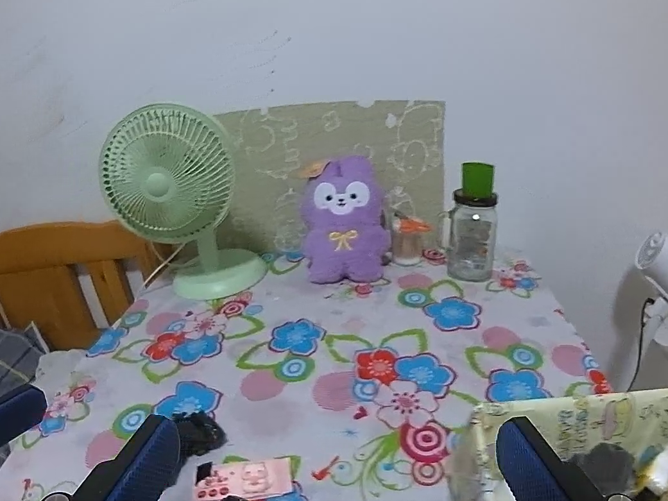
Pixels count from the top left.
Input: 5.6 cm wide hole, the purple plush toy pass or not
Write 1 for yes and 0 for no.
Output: 0
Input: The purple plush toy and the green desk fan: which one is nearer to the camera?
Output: the green desk fan
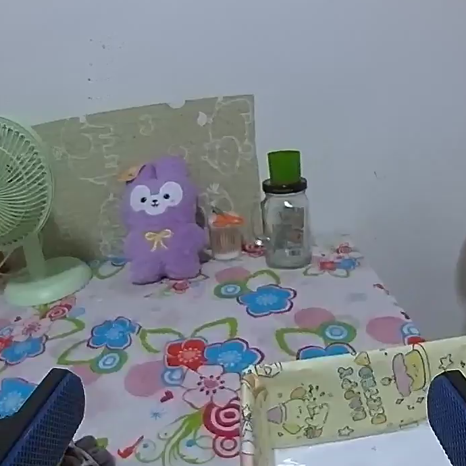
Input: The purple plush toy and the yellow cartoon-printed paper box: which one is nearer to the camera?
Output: the yellow cartoon-printed paper box
